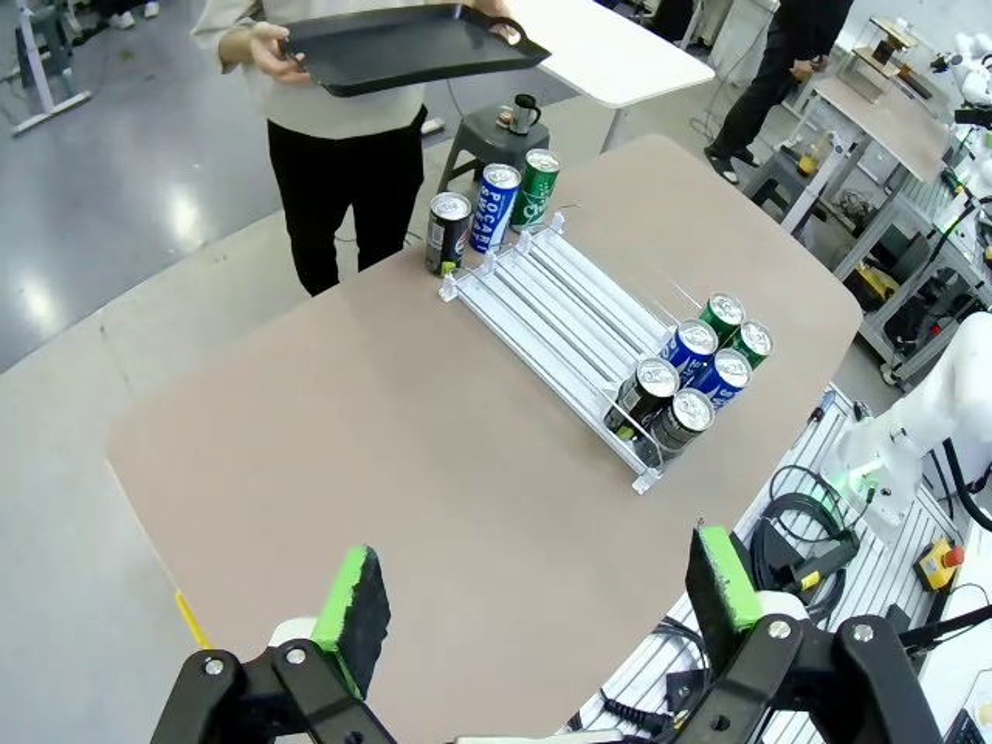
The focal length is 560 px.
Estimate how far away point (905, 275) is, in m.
2.170
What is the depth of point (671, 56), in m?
1.403
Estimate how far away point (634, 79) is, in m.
1.255
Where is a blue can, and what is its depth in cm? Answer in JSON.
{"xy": [693, 341], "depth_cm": 62.1}
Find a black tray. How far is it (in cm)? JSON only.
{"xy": [377, 50], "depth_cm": 70.6}
